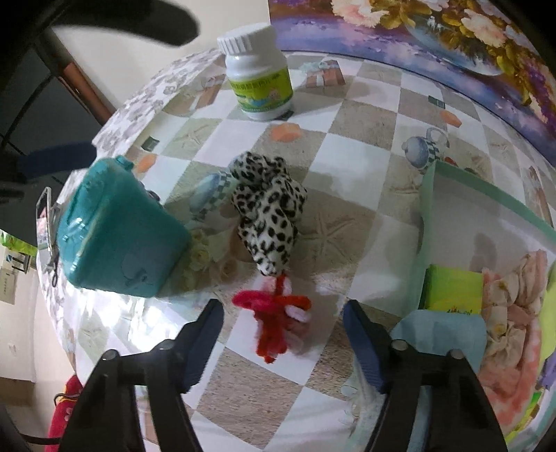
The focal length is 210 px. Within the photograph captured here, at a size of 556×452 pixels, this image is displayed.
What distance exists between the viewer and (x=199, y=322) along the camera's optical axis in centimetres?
8.7

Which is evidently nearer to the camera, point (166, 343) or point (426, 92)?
point (166, 343)

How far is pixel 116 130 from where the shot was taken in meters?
0.298

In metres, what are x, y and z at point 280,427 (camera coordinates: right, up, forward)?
(-0.001, -0.129, 0.110)

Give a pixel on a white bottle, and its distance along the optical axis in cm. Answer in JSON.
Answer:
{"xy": [257, 70], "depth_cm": 13.9}

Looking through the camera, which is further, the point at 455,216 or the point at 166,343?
the point at 455,216

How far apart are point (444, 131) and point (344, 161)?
136 millimetres

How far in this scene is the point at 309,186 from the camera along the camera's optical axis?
0.540ft

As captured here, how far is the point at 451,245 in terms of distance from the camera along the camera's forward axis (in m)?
0.124

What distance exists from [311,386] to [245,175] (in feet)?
0.482

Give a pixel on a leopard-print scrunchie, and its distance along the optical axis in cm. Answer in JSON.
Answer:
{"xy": [268, 216], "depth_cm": 10.1}

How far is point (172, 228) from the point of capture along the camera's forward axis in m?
0.141

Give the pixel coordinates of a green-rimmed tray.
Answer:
[487, 195]

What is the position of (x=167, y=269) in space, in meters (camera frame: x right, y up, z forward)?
(-0.093, -0.020, 0.155)

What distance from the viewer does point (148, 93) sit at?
327mm

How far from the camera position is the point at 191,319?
0.148 metres

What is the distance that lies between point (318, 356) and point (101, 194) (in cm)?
16.6

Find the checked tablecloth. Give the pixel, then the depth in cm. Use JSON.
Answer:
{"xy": [365, 122], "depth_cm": 17.8}

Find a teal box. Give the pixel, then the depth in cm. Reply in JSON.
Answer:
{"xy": [118, 233], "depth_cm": 9.6}

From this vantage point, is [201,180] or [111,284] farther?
[201,180]

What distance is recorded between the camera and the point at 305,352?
0.416 ft

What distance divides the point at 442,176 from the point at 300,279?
0.137 meters
